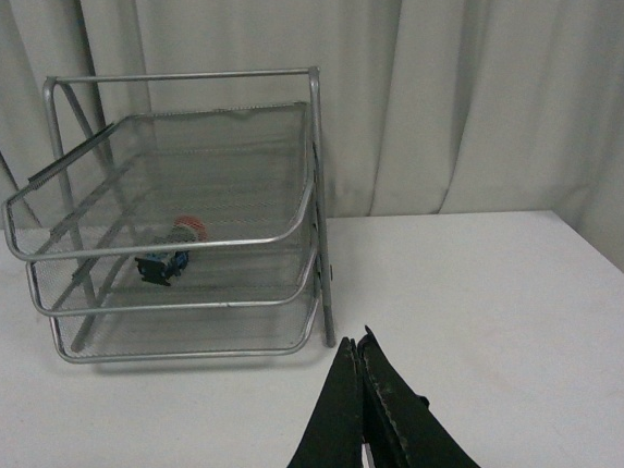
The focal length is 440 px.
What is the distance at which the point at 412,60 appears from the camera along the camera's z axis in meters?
0.588

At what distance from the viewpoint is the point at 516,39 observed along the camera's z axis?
57.8cm

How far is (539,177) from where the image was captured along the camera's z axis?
695 mm

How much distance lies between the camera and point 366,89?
616mm

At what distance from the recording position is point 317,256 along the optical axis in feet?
1.459

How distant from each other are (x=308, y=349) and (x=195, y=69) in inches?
15.81

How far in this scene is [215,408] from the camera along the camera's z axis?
0.403 meters

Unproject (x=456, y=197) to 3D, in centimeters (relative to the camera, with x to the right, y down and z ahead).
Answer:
(23.5, -5.9, 71.1)

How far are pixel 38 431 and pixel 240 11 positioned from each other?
1.715 ft

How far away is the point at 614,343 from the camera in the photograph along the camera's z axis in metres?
0.469

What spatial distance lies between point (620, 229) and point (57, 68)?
84.5 centimetres

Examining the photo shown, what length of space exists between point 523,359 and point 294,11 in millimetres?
494

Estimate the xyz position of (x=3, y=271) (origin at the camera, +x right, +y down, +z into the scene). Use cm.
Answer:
(-45.6, 5.6, 62.5)

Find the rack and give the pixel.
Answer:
(314, 216)

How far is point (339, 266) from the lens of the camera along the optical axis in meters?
0.610

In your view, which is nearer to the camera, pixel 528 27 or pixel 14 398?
pixel 14 398

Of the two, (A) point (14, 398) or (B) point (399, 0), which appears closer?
(A) point (14, 398)

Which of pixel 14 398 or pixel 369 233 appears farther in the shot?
pixel 369 233
